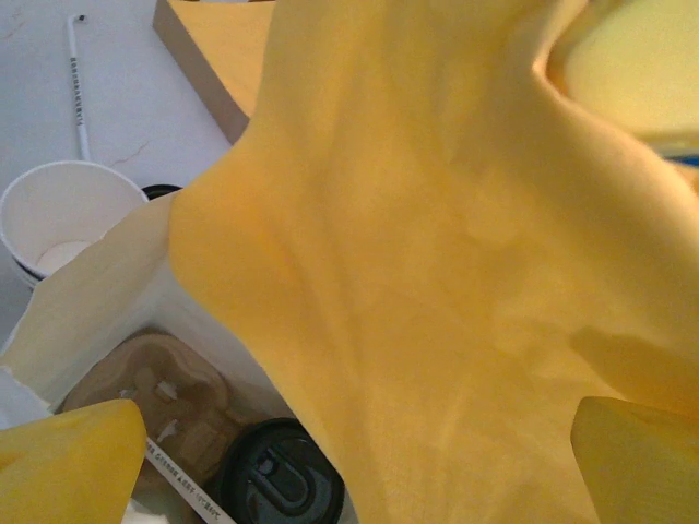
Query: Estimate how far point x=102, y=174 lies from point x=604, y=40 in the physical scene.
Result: About 32.2 cm, straight-line.
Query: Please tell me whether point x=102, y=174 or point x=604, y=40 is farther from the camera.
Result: The more distant is point x=102, y=174.
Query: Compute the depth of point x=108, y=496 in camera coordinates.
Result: About 8.3 cm.
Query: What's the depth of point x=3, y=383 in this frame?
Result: Looks like 13.1 cm.
